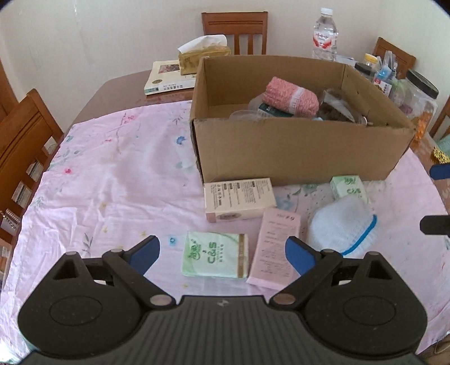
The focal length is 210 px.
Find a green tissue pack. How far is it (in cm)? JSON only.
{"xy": [219, 255], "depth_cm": 19.5}
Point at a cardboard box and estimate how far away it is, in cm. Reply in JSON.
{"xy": [286, 150], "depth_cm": 21.0}
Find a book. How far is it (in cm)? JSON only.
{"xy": [164, 77], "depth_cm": 47.0}
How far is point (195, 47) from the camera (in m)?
0.426
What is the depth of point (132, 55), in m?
1.063
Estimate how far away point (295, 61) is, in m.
0.316
